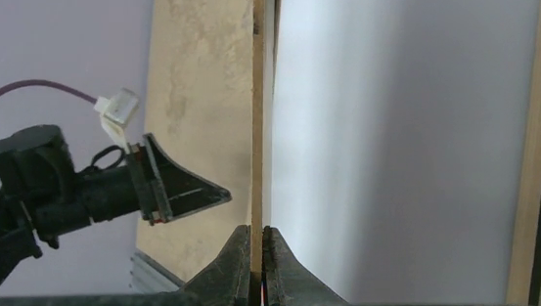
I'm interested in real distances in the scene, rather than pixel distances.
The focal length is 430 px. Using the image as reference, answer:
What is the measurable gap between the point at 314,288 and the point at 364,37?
388mm

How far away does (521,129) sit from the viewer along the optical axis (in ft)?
1.04

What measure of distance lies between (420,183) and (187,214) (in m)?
0.25

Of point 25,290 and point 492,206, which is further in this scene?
point 25,290

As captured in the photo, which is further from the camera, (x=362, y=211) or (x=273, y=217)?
(x=273, y=217)

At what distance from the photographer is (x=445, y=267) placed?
35.9 cm

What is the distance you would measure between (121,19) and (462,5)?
0.69 meters

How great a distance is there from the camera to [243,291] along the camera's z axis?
87mm

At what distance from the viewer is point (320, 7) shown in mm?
487

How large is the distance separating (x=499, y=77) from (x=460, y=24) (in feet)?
0.19

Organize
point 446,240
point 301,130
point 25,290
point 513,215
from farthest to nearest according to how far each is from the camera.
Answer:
point 25,290 > point 301,130 > point 446,240 > point 513,215

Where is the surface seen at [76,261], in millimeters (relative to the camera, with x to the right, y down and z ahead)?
(-389, 218, 840)

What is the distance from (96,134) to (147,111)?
4.32 inches

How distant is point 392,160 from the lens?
1.326 feet

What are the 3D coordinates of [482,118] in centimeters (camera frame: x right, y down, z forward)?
(16.9, -2.7, 34.0)

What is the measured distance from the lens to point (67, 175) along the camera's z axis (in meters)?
0.42

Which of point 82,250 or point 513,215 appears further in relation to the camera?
point 82,250

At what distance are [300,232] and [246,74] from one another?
23.8cm

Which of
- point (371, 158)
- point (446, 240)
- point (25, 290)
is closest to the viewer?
point (446, 240)

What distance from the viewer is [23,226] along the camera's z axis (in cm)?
40.9

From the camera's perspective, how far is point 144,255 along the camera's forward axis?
874mm

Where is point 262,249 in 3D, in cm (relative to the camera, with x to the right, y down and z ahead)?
(-0.2, 2.6, 11.3)

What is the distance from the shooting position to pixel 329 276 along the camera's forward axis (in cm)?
46.1
